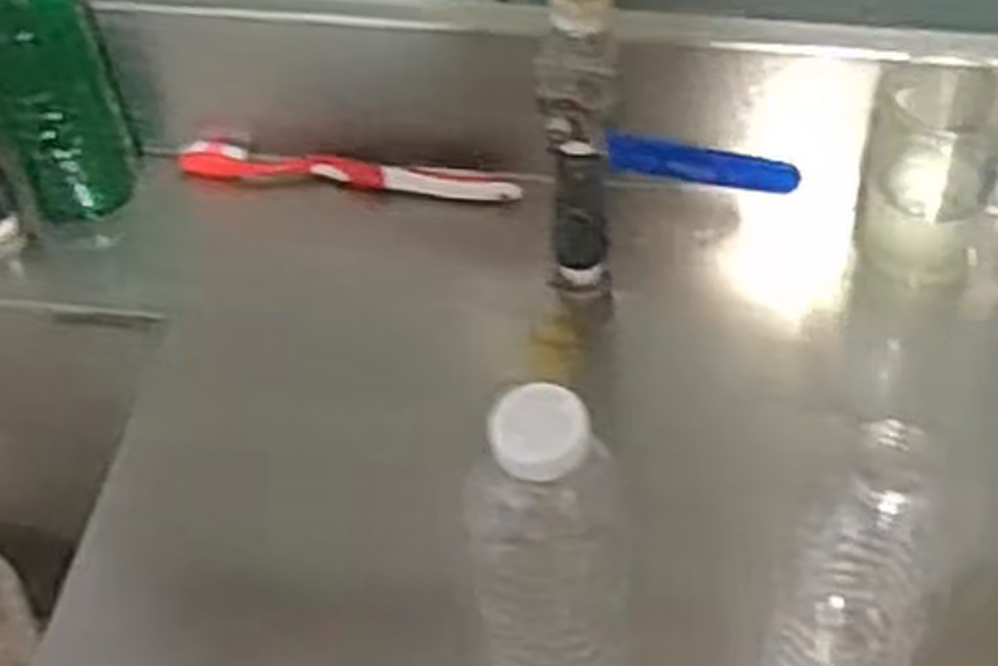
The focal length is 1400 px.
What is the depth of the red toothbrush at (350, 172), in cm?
76.1
